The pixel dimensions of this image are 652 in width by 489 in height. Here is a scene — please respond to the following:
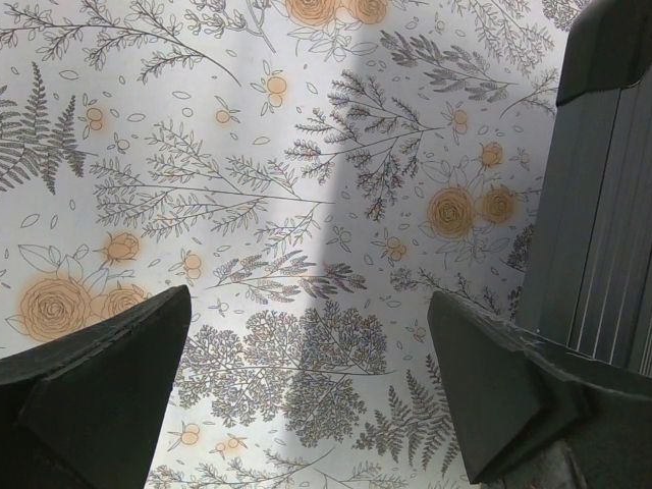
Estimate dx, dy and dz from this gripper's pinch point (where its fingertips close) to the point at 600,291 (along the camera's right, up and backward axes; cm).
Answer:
(10.0, 0.4, -0.1)

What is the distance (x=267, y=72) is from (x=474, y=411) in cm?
25.3

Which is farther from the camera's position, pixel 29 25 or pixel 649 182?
pixel 29 25

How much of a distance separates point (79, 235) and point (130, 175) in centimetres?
4.9

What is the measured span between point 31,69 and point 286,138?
160 millimetres

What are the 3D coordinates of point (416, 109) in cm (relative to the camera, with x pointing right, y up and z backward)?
(6.5, 9.8, -32.1)

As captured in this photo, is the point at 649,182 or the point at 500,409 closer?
the point at 500,409

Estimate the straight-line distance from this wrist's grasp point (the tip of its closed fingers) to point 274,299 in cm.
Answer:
15.8

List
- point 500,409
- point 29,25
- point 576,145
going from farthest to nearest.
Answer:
point 29,25, point 576,145, point 500,409

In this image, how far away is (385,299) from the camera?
1.063 feet

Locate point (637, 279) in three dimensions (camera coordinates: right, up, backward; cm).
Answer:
(10.3, -1.2, -14.6)

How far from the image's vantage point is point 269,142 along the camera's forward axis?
0.970ft

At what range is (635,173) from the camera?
0.149 metres

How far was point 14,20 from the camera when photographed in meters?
0.253

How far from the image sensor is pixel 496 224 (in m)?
0.344

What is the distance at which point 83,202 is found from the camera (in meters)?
0.268

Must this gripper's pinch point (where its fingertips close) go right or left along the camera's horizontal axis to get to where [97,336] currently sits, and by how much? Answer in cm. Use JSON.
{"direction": "left", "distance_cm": 4.6}

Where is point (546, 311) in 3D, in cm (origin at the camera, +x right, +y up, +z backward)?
(8.0, -2.4, -15.9)

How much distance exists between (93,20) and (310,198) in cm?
17.4

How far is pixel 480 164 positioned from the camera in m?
0.337

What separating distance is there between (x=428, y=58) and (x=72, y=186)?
0.258 metres

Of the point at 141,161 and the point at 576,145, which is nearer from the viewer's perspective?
the point at 576,145

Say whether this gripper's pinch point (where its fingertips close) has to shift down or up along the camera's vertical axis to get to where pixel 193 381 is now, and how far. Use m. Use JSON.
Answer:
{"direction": "down", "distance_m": 0.072}

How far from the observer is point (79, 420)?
0.274ft

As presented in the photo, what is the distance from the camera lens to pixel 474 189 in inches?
13.28

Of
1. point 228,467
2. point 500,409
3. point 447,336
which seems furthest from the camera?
point 228,467

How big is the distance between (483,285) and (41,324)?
0.312 metres
